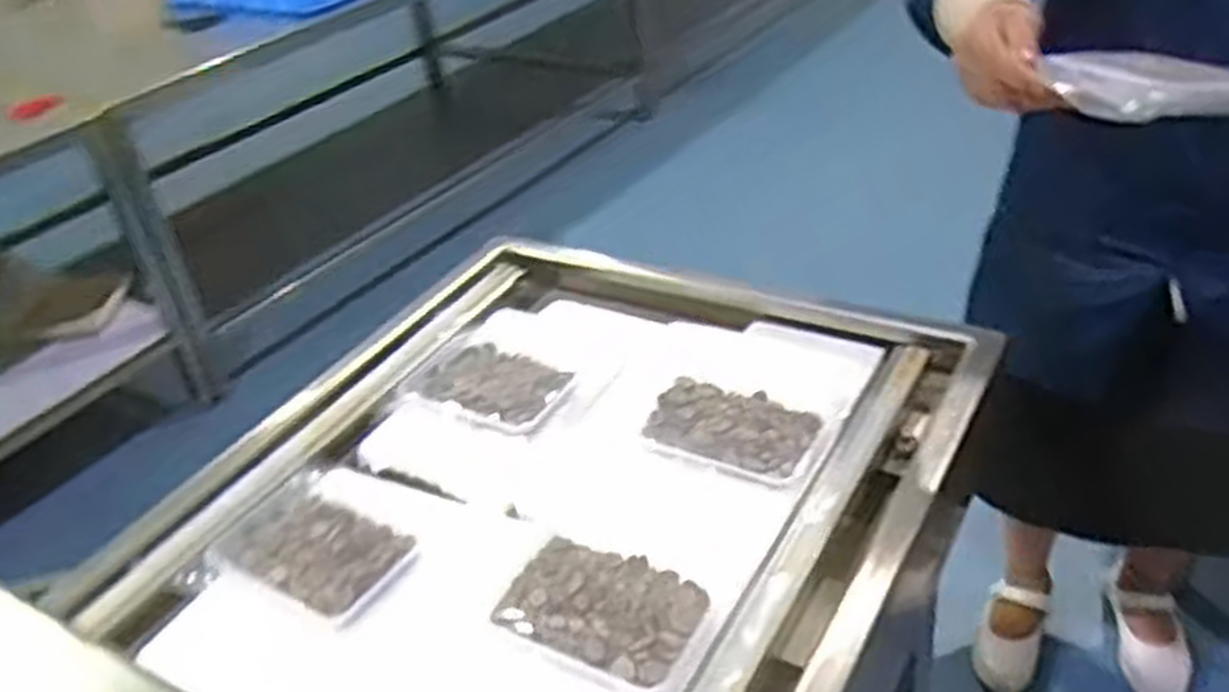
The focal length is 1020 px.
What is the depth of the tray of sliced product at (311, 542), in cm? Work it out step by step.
Endpoints: (206, 558), (416, 538)
True size ≈ 17.1 cm
Size in pixels = √((416 - 206)² + (558 - 538)²) = 211 px
Distance from the camera = focal length · true size / size in pixels = 1020 · 17.1 / 211 = 82.7 cm
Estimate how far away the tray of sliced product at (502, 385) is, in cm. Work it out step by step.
Endpoints: (410, 391), (573, 374)
True size ≈ 15.7 cm
Size in pixels = √((573 - 410)² + (391 - 374)²) = 164 px
Distance from the camera = focal length · true size / size in pixels = 1020 · 15.7 / 164 = 97.6 cm
